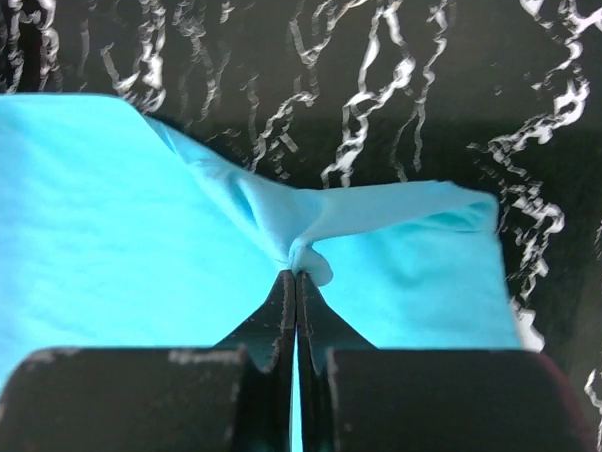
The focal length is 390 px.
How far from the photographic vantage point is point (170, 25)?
0.346 metres

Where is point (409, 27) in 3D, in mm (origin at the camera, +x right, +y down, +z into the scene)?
(77, -140, 276)

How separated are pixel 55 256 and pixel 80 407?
0.426m

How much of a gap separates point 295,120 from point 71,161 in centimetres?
23.6

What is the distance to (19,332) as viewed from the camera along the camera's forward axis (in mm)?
407

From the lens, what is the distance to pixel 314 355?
0.075 m

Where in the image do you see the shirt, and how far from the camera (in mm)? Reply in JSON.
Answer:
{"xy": [306, 251], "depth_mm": 161}

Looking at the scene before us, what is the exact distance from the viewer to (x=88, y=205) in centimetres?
37.6

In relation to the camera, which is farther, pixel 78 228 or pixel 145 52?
pixel 78 228

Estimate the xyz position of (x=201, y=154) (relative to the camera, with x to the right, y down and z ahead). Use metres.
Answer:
(-0.083, -0.060, 0.328)

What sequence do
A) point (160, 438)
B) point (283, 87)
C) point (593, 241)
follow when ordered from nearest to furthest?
point (160, 438)
point (593, 241)
point (283, 87)

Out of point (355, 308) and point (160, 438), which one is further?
point (355, 308)

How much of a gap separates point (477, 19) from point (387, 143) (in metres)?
0.099

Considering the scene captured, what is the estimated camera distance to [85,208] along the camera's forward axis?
14.83 inches

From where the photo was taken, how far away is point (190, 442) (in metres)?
0.030

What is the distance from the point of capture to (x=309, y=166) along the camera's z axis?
301 mm

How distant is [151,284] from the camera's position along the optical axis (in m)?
0.350

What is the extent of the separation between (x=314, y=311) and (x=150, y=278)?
28.5 cm
